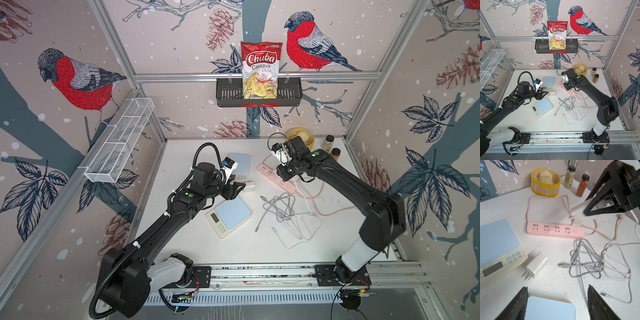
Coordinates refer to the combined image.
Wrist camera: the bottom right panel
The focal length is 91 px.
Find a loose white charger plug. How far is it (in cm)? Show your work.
Position in the image: (537, 265)
Endpoints: (525, 278), (544, 254)
Size in pixels = sqrt((544 - 525)**2 + (278 - 254)**2) = 31 px
Actual size ~ 9.1 cm
Depth = focal length * actual size / size in pixels = 91 * 9.1 / 31 = 26.7 cm
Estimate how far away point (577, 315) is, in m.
0.253
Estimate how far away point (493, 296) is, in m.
0.238
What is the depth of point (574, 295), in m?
0.277
